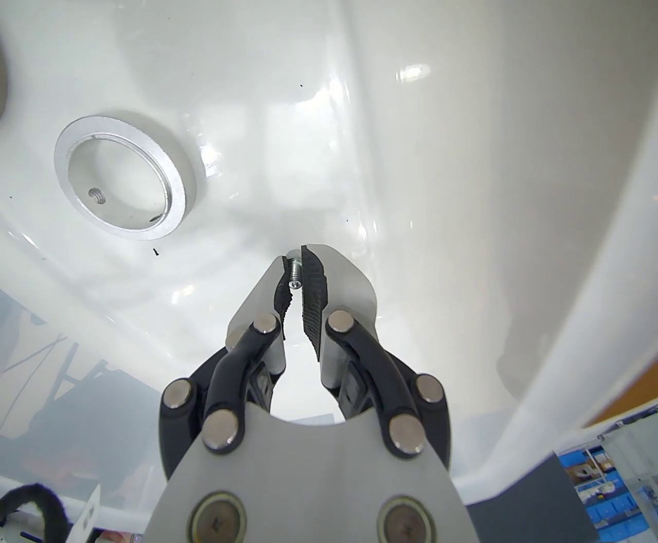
### What is the distance between the camera and the spot at (406, 413)?
60 millimeters.

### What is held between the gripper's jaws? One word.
Screw

### How do the spot at (420, 128) and the spot at (468, 385) compare, which is closer to the camera?
The spot at (420, 128).

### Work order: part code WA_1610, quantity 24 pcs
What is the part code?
The part code is WA_1610.

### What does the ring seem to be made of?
Silver-coloured metal

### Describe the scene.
A two-fingered gripper with black linkages holds a small screw over a glossy white surface. A silver ring lies on the surface to the upper left. Blue items are visible in the background at the lower right.

